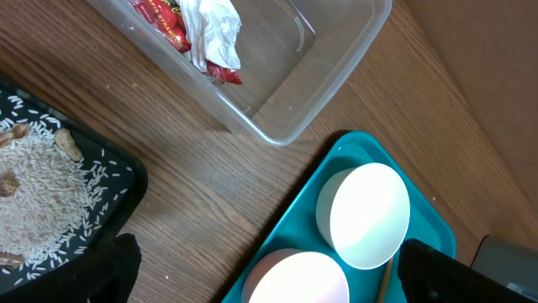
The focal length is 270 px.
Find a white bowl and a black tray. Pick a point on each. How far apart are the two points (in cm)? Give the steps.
White bowl: at (296, 276), depth ≈ 27.7 cm
Black tray: at (131, 180), depth ≈ 24.1 cm
Offset in the image plane ≈ 18.1 cm
Depth offset = 27.7 − 24.1 = 3.6 cm
Straight-line distance = √(offset in the image plane² + depth offset²) = √(18.1² + 3.6²) = 18.5 cm
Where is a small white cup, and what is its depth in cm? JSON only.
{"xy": [363, 207], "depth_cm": 34.3}
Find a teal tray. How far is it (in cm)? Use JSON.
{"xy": [357, 150], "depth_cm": 35.1}
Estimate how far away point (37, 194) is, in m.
0.211
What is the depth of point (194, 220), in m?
0.271
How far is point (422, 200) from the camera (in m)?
0.397
